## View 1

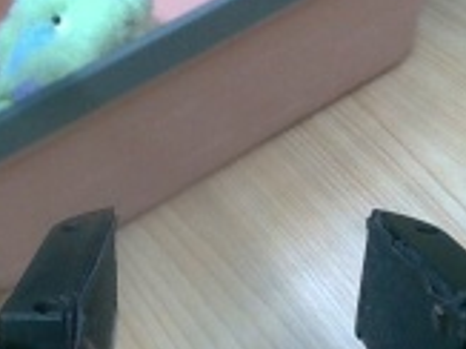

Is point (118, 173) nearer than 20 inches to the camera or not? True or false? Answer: True
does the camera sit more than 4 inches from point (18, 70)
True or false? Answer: True
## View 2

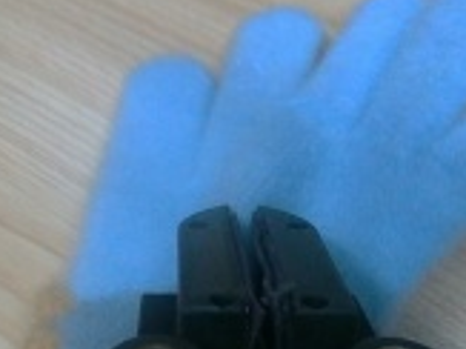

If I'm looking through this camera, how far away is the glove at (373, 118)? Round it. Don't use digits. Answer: Five inches
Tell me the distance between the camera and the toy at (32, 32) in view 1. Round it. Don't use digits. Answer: Eleven inches
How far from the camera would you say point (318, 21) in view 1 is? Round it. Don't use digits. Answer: Ten inches
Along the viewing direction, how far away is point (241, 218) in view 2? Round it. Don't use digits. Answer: Four inches
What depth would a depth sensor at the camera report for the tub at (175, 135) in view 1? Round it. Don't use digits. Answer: Nine inches
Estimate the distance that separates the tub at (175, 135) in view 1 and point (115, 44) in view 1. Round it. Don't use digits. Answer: Two inches
